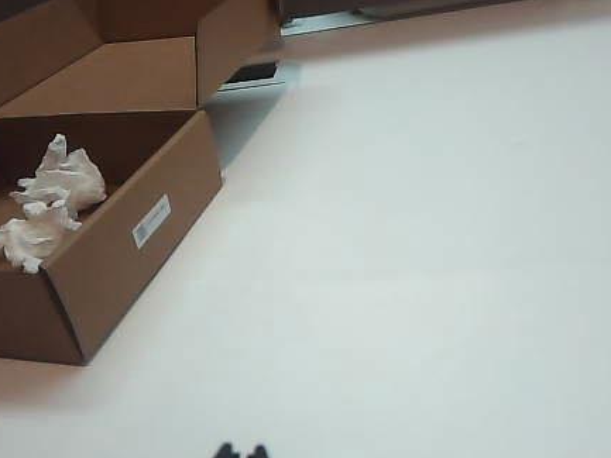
How far does the spot at 79,384 lie from the point of view of this shot? (Unit: cm) Use a full sentence.
The camera sees the spot at 79,384 at a depth of 32.3 cm.

How far does the spot at 71,100 lie from the point of view of this shot? (Unit: cm) Use a full sentence.
The camera sees the spot at 71,100 at a depth of 51.0 cm.

How far does the spot at 424,448 lie from the point of view of this shot? (Unit: cm) Use a full sentence.
The camera sees the spot at 424,448 at a depth of 25.7 cm.

How far does the spot at 174,364 lie from the point of view of this shot? (Unit: cm) Use a full sentence.
The camera sees the spot at 174,364 at a depth of 32.2 cm.

How far does the spot at 23,338 lie from the point of view of this shot? (Unit: cm) Use a full sentence.
The camera sees the spot at 23,338 at a depth of 33.3 cm.

How far does the spot at 593,130 lie from the point of view of this shot? (Unit: cm) Use a full sentence.
The camera sees the spot at 593,130 at a depth of 44.5 cm.

